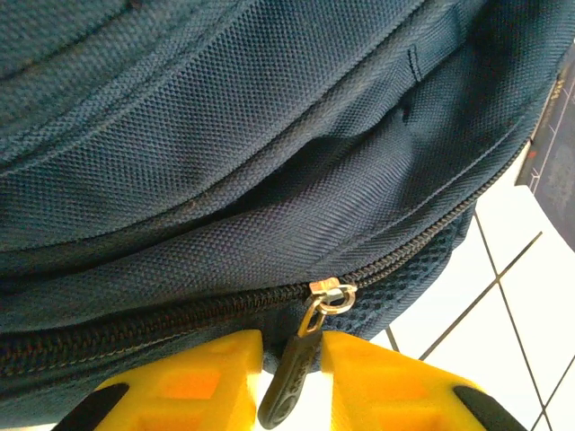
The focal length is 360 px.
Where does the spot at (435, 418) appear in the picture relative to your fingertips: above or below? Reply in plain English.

In the picture, the spot at (435, 418) is below the fingertips.

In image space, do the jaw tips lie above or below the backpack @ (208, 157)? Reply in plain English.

The jaw tips appear below the backpack @ (208, 157) in the photo.

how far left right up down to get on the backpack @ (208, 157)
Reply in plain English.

Roughly 0.7 inches to the left and 2.0 inches up.

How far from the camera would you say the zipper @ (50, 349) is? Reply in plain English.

Close to 2.9 inches.

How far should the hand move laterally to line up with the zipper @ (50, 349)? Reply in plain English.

Looks like 2.0 inches to the left.

